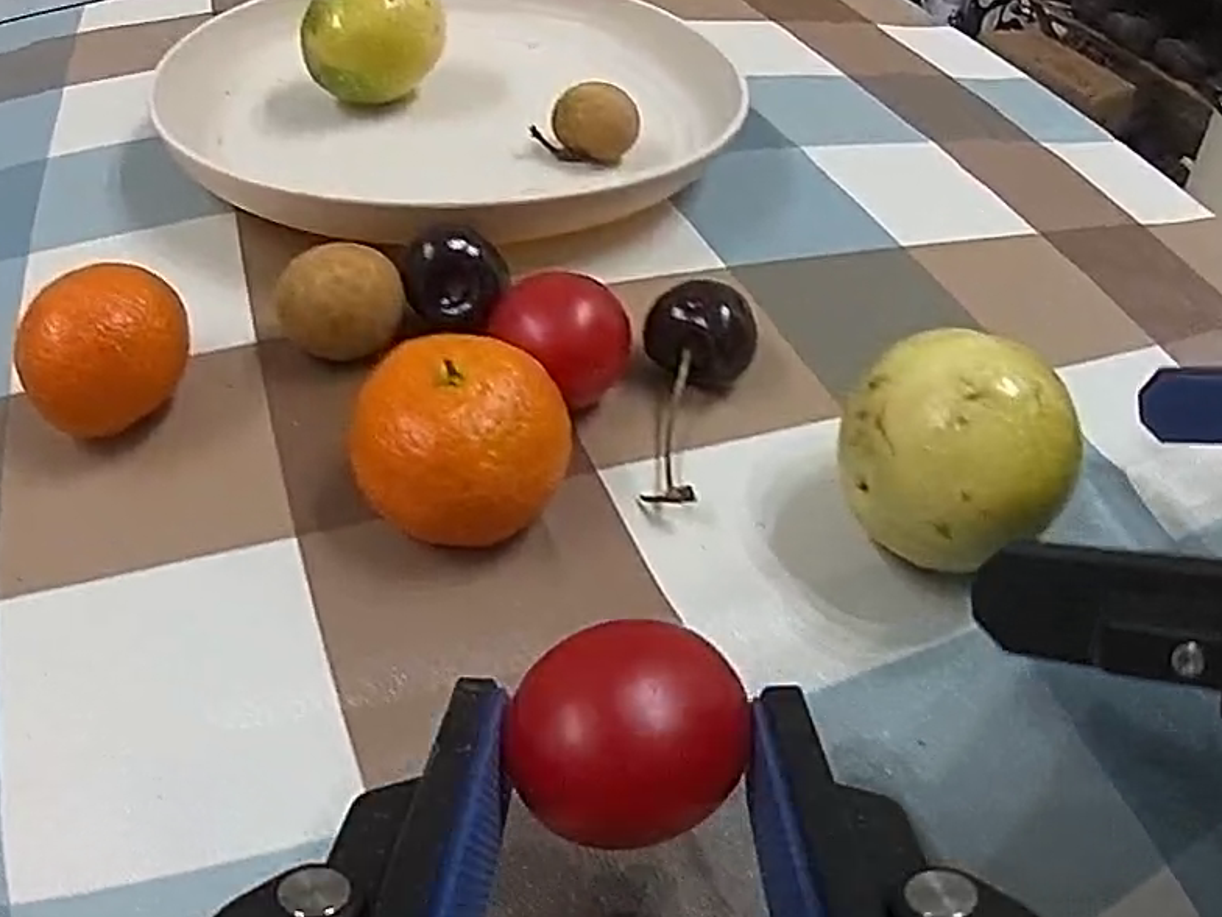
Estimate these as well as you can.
> Depth to the cream plate, please. Reply in plain English.
That's 34.5 centimeters.
> Which lies at the greater depth: the red tomato seen at [632, 719] or the small brown longan seen at [337, 303]? Reply in plain English.
That would be the small brown longan.
> 1.6 centimeters of clearance, enough for the red tomato seen at [632, 719]? (Y/N)
N
> Determine the distance from the red tomato seen at [632, 719] to the cream plate seen at [242, 113]. Reply in plain English.
32.6 centimeters
